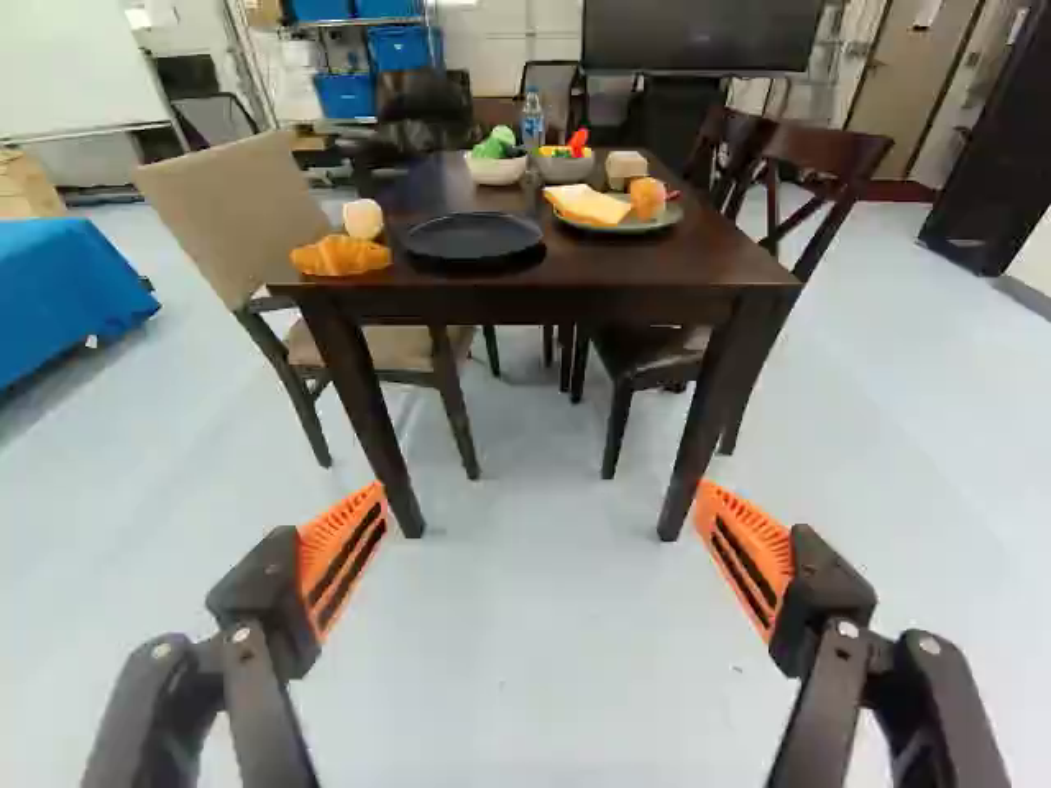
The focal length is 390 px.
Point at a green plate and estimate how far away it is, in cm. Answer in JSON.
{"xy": [633, 225], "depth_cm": 72.4}
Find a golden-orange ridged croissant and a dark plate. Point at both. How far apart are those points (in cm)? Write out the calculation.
Golden-orange ridged croissant: pixel (337, 255), depth ≈ 57.4 cm
Dark plate: pixel (513, 250), depth ≈ 62.8 cm
Difference across the image ≈ 25.6 cm
Depth difference = 62.8 − 57.4 = 5.4 cm
Distance = √(difference across the image² + depth difference²) = √(25.6² + 5.4²) = 26.2 cm
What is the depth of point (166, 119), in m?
3.408
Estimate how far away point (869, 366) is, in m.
1.653
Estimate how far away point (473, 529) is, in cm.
110.3
